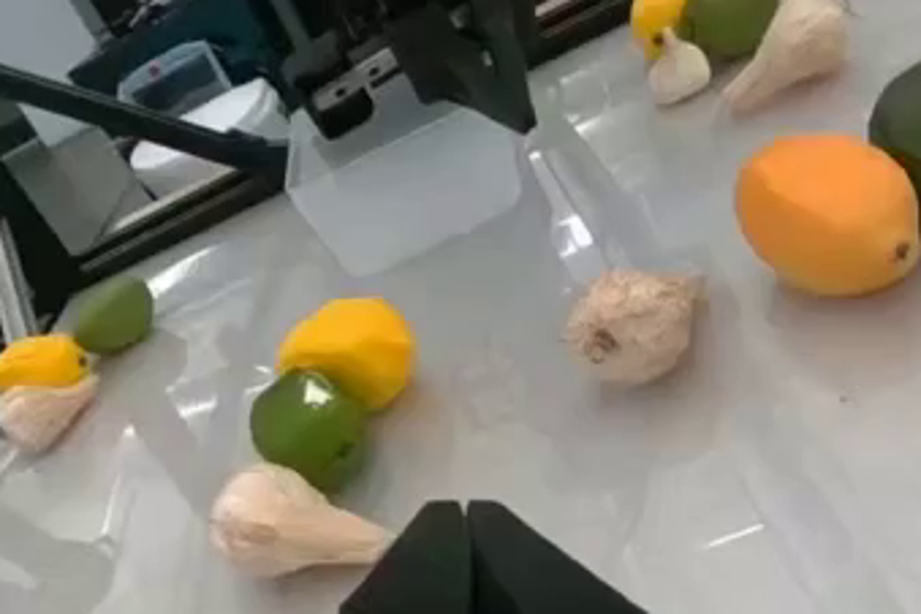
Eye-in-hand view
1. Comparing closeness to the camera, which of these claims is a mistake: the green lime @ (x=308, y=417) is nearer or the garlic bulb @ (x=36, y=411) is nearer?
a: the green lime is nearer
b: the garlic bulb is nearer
b
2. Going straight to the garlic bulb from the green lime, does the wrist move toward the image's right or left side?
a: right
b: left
b
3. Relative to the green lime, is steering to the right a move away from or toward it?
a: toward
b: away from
b
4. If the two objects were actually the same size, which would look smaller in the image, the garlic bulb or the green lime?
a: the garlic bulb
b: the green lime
a
